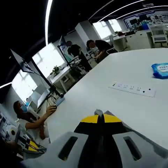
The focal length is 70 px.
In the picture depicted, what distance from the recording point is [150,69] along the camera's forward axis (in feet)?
1.037

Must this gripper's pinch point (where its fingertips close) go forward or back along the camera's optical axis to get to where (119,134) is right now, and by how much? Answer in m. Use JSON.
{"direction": "back", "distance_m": 0.072}

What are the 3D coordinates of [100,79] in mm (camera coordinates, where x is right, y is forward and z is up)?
(133, 585, 33)

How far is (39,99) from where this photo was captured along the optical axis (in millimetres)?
941

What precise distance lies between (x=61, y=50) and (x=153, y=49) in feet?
6.308

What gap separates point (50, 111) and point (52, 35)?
4113mm

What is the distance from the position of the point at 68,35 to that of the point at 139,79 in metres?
5.025

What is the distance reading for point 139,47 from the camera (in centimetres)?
168.7

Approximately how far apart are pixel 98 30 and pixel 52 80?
178.05 inches

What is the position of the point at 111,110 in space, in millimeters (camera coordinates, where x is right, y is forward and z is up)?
(123, 307, -125)

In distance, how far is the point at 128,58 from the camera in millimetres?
576

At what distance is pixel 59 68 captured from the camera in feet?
10.115

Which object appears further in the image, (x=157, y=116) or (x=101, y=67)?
(x=101, y=67)

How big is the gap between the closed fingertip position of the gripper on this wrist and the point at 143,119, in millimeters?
193

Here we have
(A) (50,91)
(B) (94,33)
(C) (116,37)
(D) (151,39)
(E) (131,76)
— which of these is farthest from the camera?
(B) (94,33)

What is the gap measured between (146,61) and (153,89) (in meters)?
0.285

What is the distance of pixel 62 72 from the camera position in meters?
2.371

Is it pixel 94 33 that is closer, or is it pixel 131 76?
pixel 131 76

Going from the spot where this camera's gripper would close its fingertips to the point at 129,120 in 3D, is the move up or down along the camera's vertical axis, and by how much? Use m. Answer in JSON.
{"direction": "down", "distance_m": 0.092}

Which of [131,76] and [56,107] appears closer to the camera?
[131,76]

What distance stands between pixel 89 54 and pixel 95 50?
14.87 inches

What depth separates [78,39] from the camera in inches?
165.21

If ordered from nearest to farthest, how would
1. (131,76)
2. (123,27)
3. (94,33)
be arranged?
(131,76), (94,33), (123,27)

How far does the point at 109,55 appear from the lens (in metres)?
0.951

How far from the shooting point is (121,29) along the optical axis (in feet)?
14.744

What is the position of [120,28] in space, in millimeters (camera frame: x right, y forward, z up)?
(2891, 4556, 4926)

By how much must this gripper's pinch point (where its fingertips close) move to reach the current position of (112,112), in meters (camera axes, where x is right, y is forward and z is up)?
(0.085, 0.173, -0.080)
